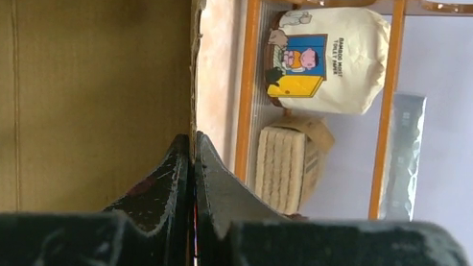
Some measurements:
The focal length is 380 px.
Question: Answer farther or closer: relative to the camera, which way must the box @ column 47, row 8 move to reach the bag @ column 324, row 54? Answer in JSON.
Answer: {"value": "farther"}

Question: To reach the bag @ column 324, row 54, which way would the box @ column 47, row 8 need to slide across the image, right or left? Answer in JSON.
Answer: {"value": "right"}

Question: is the bag @ column 324, row 54 less than 3 inches across
Answer in JSON.
Answer: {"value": false}

